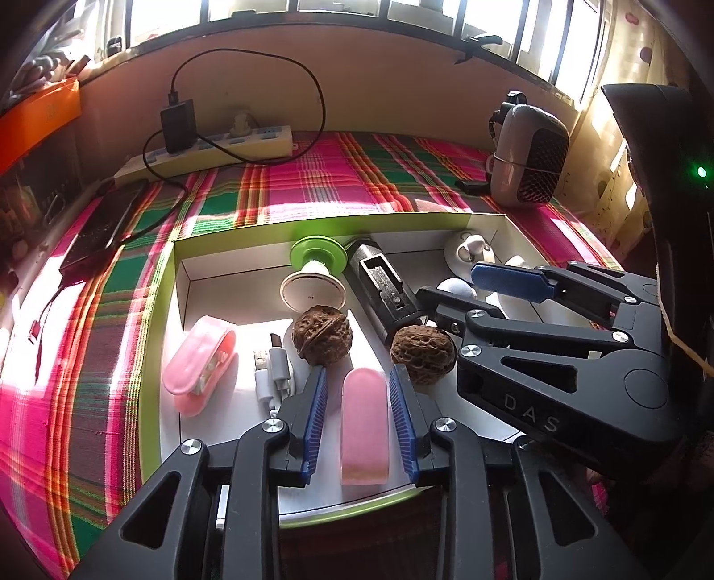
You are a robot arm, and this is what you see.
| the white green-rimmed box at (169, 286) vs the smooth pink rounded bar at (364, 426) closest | smooth pink rounded bar |
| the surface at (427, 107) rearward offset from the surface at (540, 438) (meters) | 0.329 |
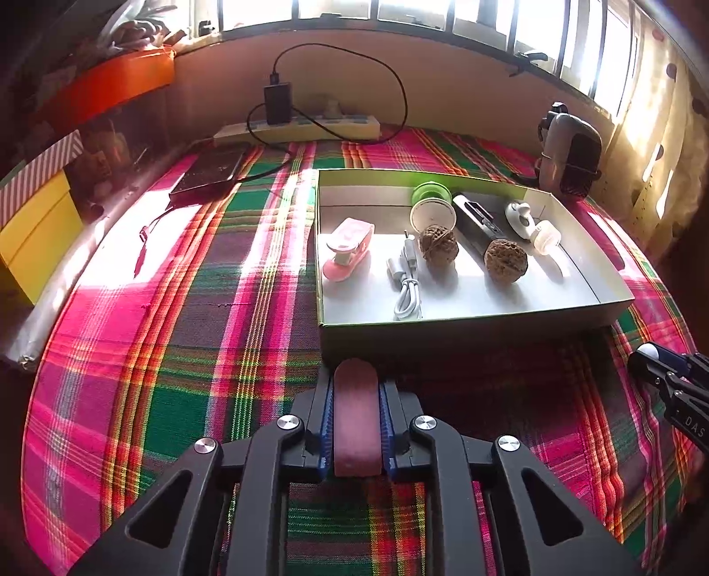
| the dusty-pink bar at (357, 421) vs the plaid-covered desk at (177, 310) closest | dusty-pink bar |
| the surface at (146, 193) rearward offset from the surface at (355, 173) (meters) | 0.055 |
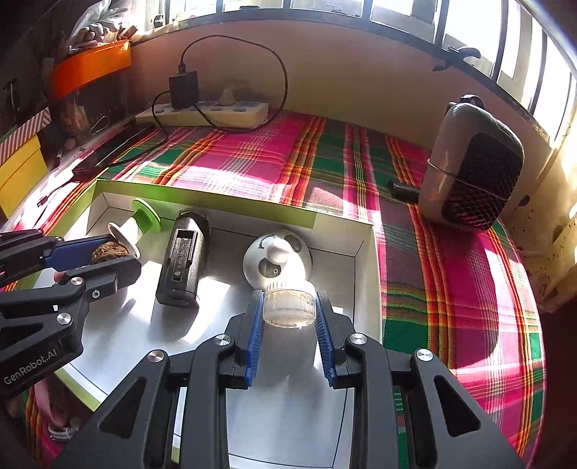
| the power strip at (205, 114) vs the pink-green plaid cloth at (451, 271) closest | pink-green plaid cloth |
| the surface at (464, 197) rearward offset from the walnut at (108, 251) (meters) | 0.049 |
